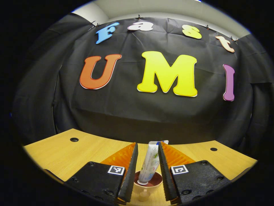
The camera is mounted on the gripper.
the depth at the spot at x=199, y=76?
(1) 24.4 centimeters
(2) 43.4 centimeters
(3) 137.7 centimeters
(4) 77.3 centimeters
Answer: (2)
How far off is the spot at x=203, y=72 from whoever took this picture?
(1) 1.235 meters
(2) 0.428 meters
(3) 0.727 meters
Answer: (2)
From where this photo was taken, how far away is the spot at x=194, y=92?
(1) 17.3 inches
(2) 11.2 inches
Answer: (1)
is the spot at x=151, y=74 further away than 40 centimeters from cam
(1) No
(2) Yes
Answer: (2)
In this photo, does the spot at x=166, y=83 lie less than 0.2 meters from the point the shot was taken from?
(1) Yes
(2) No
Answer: (2)
